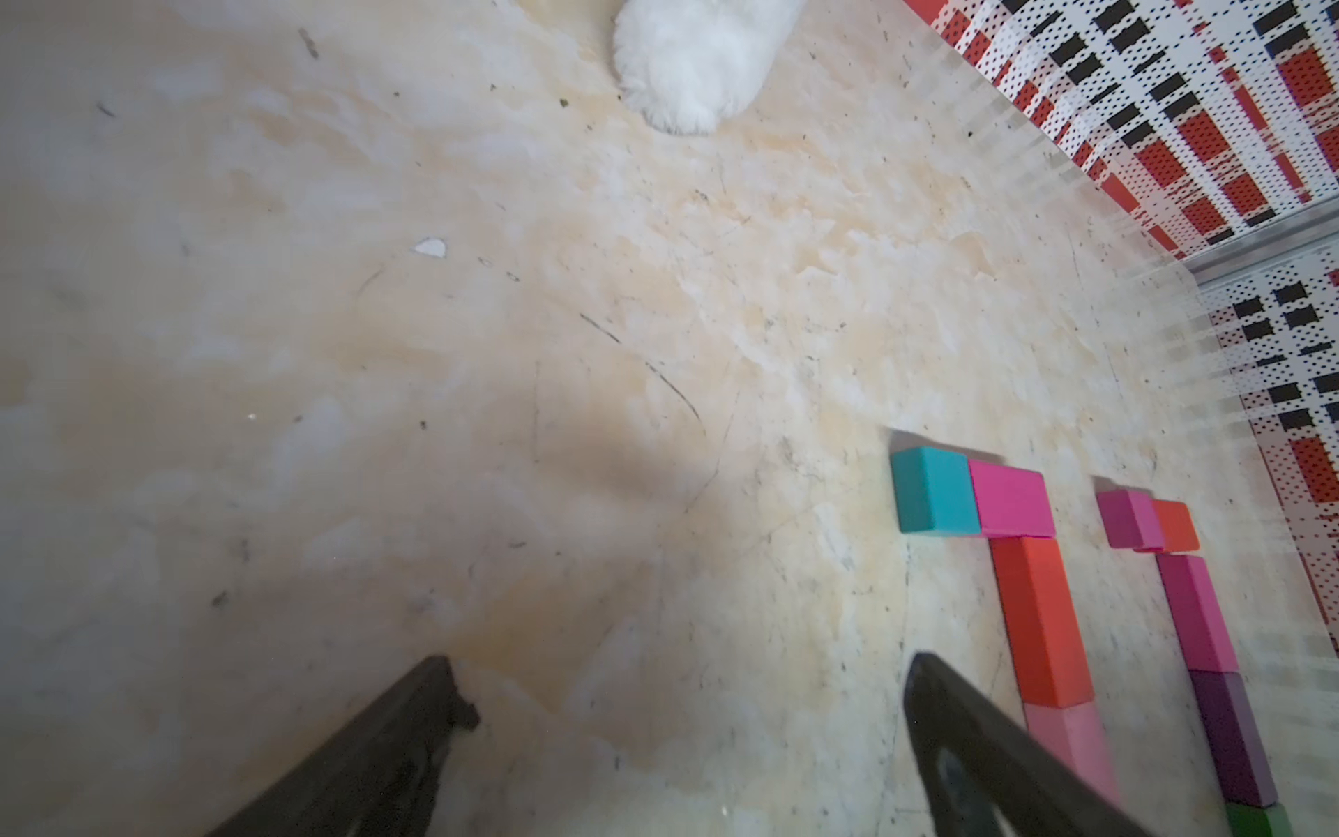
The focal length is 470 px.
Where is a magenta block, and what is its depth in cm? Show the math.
Pixel: (1011, 498)
Edges: (1012, 468), (1012, 537)
Size in the image = 537 - 468 = 69 px
Physical size ≈ 2.9 cm
Depth = focal length · physical size / size in the image = 470 · 2.9 / 69 = 19.8 cm
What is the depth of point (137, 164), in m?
0.097
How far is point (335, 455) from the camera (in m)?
0.101
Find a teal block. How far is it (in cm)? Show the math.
Pixel: (932, 478)
Edges: (895, 497), (972, 488)
Size in the image = √((972 - 895)² + (497 - 488)²) = 78 px
Physical size ≈ 3.2 cm
Depth = focal length · physical size / size in the image = 470 · 3.2 / 78 = 19.3 cm
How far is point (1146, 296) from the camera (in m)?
0.450
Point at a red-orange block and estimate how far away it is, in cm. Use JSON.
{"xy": [1053, 675], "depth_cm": 18.4}
